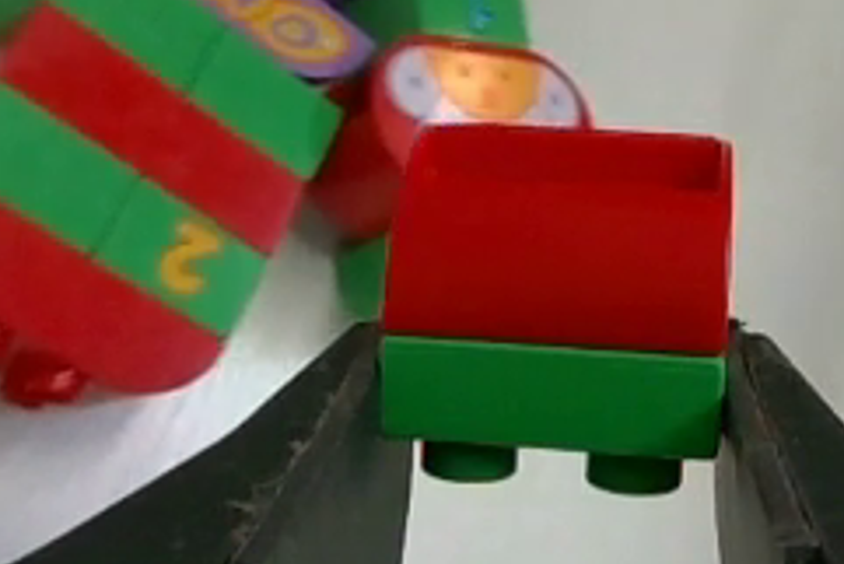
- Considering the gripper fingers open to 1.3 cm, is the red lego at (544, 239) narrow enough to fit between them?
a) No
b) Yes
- a) No
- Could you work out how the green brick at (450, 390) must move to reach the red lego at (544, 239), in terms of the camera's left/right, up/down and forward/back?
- 0.9 cm to the right, 1.4 cm up and 0.1 cm forward
